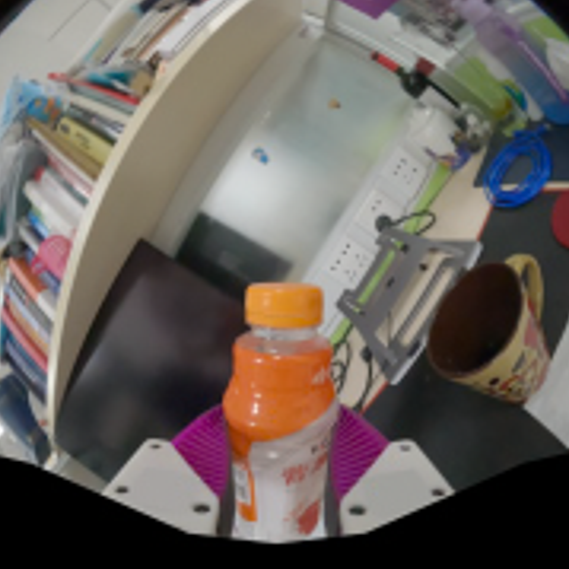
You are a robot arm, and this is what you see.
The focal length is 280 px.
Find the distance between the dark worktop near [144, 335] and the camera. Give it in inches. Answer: 18.7 inches
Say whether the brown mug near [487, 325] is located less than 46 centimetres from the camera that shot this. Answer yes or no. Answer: yes
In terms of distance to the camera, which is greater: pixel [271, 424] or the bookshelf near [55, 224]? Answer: the bookshelf near [55, 224]
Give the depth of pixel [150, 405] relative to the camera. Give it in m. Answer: 0.469 metres
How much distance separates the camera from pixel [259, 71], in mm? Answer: 463 millimetres
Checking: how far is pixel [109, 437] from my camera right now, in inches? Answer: 17.4 inches
